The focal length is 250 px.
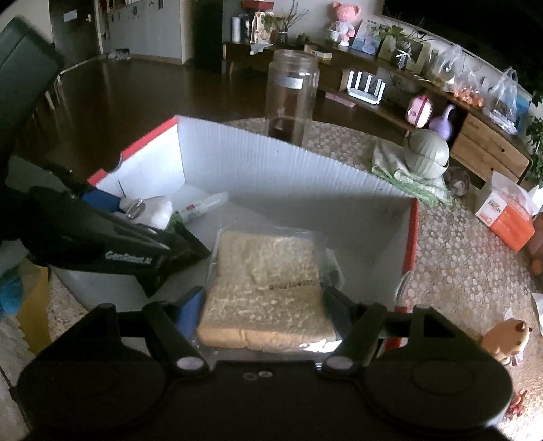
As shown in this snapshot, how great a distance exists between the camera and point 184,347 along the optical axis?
62mm

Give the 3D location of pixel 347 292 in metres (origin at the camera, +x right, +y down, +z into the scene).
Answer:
(0.086, 0.065, 0.255)

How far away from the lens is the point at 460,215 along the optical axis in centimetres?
36.0

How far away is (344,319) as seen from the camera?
10.4cm

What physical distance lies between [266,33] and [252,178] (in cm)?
215.4

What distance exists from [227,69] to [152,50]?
1474 millimetres

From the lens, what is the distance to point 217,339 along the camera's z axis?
0.381ft

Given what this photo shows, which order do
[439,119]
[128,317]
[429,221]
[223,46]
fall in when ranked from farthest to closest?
[223,46] → [439,119] → [429,221] → [128,317]

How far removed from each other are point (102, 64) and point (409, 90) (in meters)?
4.40

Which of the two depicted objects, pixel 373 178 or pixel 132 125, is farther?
pixel 132 125

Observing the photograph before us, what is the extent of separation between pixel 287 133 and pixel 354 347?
12.47 inches

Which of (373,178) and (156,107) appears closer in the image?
(373,178)

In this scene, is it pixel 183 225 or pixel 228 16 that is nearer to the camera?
pixel 183 225

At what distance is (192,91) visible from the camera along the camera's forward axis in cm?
183.3

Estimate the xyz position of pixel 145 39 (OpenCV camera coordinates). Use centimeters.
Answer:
(-160.8, -256.2, 236.0)

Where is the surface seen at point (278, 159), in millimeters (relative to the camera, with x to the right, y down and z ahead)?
(12, -74, 249)

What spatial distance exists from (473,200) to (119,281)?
24.37 inches

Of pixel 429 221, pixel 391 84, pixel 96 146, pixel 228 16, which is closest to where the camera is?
pixel 429 221

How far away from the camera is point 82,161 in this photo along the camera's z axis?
1229mm

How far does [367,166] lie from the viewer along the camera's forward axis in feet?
1.35

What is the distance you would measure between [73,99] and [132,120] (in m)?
1.50

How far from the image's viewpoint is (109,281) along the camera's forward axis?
0.24m

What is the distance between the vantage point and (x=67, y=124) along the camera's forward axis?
158.1 cm
